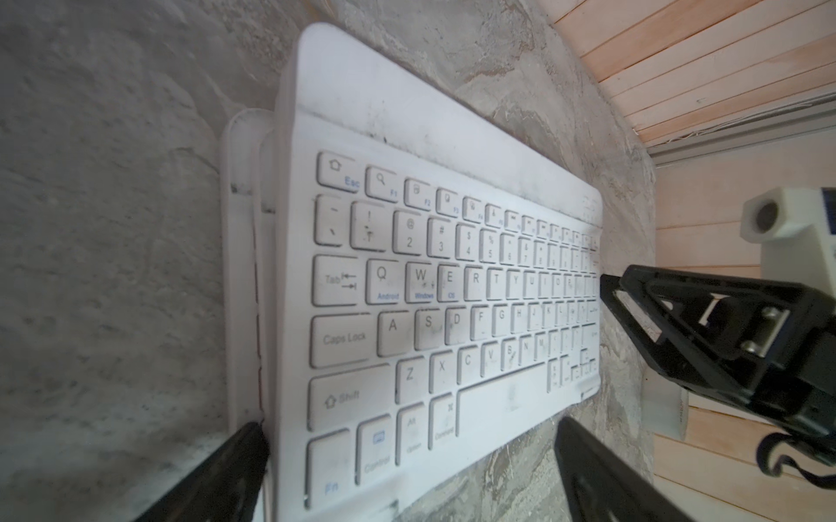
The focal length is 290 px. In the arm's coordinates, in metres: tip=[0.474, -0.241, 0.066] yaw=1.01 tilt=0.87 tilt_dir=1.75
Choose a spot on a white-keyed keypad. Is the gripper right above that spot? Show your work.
White-keyed keypad: at (452, 294)
Where the gripper would land: (386, 417)
Error right in the picture: about 0.033 m
Error up in the picture: about 0.041 m
Picture right, in the arm's axes = (cos(yaw), sin(yaw)) = (cos(1.01), sin(1.01)) = (0.532, 0.847)
Picture up, in the arm's axes = (-sin(yaw), cos(yaw)) = (-0.847, 0.532)
Move = error right * picture right + error up * picture up = 0.033 * (0.532, 0.847) + 0.041 * (-0.847, 0.532) = (-0.017, 0.050) m
Target = tip + move = (0.474, -0.241) + (-0.017, 0.050) = (0.457, -0.191) m
Distance to move = sqrt((-0.017)^2 + 0.050^2) = 0.053 m
Lined up (within 0.02 m)? 0.053 >= 0.02, so no
